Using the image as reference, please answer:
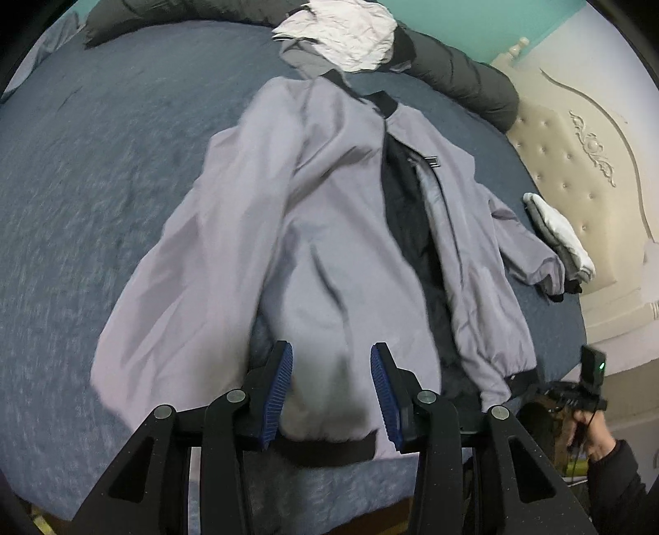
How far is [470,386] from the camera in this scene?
307mm

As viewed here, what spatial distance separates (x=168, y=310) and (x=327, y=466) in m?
0.20

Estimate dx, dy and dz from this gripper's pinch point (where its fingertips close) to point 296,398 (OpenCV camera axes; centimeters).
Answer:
(-2.2, 4.5, 3.3)

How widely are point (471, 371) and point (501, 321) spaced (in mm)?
90

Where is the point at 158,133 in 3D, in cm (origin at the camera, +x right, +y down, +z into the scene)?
(-21.2, -18.7, 22.8)

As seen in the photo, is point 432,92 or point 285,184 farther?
point 432,92

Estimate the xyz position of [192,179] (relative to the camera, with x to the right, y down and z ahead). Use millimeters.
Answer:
(-148, -113, 235)

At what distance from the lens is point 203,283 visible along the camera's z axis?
19.9 cm

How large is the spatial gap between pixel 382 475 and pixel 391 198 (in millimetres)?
353

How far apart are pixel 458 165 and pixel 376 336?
0.40 metres

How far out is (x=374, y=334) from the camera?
0.22m

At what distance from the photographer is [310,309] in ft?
0.63

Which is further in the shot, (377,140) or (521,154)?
(521,154)

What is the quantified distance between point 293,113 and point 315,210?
0.11 metres

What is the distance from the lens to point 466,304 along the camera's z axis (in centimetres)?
32.7

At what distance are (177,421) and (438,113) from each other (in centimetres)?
86.8

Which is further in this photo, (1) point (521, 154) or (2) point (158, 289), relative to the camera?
(1) point (521, 154)

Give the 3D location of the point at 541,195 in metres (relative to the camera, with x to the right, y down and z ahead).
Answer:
(0.900, -0.370, 0.759)

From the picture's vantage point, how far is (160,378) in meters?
0.15

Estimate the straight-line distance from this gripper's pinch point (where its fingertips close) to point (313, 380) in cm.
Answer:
5.3

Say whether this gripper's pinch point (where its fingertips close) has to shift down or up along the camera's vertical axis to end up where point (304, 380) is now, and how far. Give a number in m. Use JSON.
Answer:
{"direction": "down", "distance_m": 0.032}

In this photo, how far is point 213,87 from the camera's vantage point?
286 millimetres

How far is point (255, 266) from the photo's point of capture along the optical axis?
0.557 ft

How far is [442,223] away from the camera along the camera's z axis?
0.34 metres

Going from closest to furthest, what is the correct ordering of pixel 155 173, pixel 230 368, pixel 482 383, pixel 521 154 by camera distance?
pixel 230 368 < pixel 155 173 < pixel 482 383 < pixel 521 154

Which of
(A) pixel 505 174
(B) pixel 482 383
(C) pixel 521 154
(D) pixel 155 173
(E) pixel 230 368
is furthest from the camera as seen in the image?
(C) pixel 521 154

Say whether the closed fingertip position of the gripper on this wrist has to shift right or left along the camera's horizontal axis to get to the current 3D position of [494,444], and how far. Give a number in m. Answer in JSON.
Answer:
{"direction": "right", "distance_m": 0.050}
